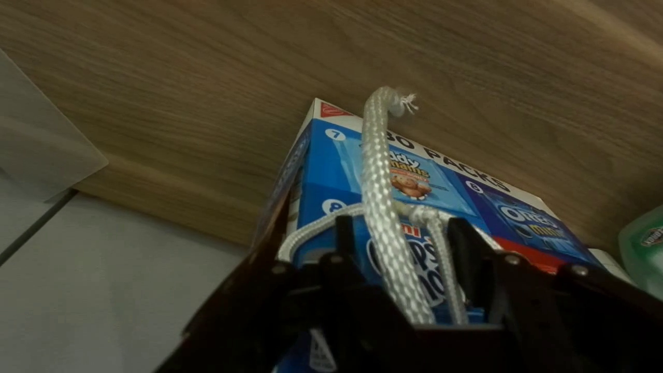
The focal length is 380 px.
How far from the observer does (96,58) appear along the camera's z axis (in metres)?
0.298

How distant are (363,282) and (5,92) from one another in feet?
1.177

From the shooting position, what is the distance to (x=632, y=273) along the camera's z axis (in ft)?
1.136

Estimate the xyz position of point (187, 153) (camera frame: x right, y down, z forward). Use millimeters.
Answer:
(-132, -32, 345)

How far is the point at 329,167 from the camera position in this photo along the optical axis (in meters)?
0.229

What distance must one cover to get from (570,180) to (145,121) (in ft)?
1.262

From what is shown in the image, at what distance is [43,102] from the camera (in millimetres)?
317

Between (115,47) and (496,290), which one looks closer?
(496,290)

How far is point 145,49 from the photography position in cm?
29.5

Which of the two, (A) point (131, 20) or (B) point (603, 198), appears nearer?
(A) point (131, 20)

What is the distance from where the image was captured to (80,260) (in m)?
0.328

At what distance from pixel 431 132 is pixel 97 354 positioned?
31.4cm

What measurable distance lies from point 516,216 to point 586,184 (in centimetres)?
12.7

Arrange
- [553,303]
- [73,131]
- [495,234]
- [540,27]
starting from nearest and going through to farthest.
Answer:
[553,303] < [495,234] < [540,27] < [73,131]

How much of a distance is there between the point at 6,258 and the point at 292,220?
26.7cm

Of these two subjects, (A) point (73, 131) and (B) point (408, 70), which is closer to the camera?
(B) point (408, 70)

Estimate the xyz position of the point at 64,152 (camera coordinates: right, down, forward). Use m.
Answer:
(-0.240, -0.033, 0.341)

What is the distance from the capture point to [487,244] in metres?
0.140

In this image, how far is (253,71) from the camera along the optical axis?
304 mm

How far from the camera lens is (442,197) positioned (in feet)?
0.819

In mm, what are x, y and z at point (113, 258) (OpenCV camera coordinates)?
(-198, 63, 343)

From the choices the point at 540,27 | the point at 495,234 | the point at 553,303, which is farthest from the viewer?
the point at 540,27

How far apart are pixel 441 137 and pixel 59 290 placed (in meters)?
0.338
